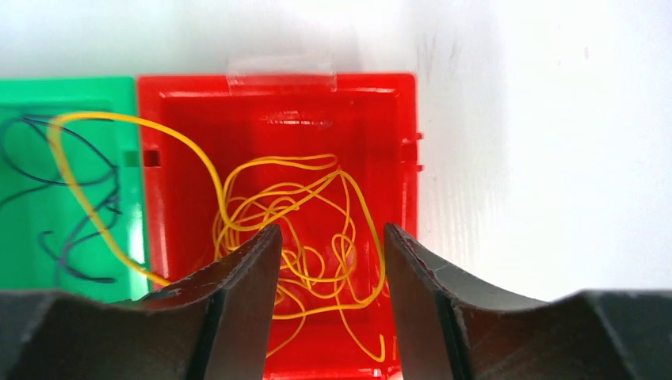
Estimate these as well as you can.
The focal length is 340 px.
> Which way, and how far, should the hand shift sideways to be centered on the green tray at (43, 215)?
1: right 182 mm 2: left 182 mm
2
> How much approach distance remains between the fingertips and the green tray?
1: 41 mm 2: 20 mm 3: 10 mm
1
